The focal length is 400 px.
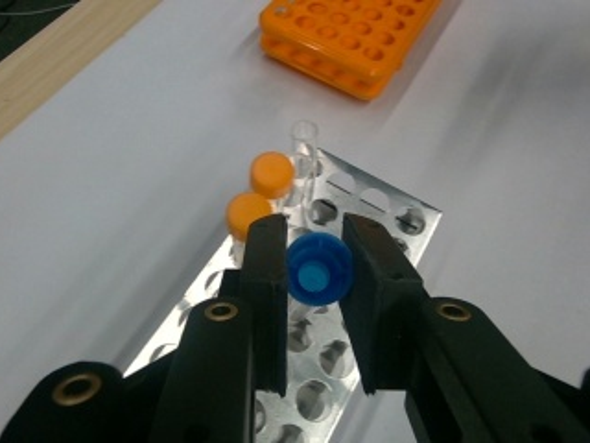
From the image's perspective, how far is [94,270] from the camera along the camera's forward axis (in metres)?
0.29

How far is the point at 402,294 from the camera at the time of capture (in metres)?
0.08

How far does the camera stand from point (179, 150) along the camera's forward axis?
13.30 inches

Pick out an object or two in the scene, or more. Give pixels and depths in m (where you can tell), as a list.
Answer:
- clear uncapped tube (305,139)
- blue-capped tube (319,268): 0.091 m

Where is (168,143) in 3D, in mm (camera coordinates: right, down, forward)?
(-109, -68, 341)

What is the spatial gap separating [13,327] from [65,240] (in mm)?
69

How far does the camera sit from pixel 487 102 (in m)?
0.39

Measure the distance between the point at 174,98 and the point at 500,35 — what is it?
0.34 m

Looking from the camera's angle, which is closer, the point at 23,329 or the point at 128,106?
the point at 23,329

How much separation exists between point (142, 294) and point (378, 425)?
18.3cm

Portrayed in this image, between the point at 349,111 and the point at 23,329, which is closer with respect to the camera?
the point at 23,329

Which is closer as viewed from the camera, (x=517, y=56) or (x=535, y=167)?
(x=535, y=167)

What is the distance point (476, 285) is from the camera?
309 mm

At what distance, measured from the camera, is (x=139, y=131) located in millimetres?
343

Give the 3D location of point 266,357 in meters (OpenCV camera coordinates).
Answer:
(-0.006, 0.026, 0.077)

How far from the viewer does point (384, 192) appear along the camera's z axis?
0.25 meters

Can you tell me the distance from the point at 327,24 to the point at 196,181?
0.18m

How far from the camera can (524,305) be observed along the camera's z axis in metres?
0.30
